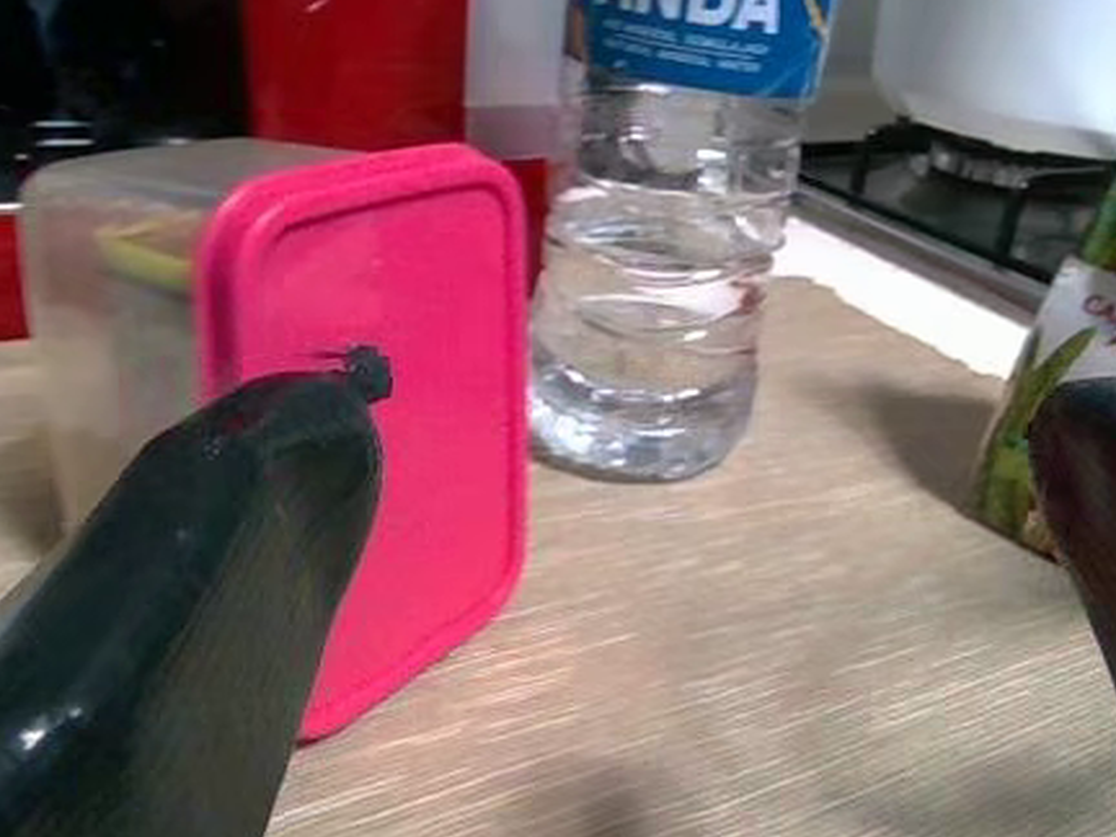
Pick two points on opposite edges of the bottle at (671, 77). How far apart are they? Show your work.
Actual size ≈ 5.0 cm
Edges: (576, 63), (809, 98)
Size in pixels = √((809 − 576)² + (98 − 63)²) = 236 px
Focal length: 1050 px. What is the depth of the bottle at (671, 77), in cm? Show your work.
Depth = focal length × actual size ÷ size in pixels = 1050 × 5.0 ÷ 236 = 22.2 cm
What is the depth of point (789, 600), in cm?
22.2
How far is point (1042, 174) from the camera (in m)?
0.483
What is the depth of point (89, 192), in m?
0.163
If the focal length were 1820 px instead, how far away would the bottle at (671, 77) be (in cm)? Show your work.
Depth = focal length × actual size ÷ size in pixels = 1820 × 5.0 ÷ 236 = 38.6 cm
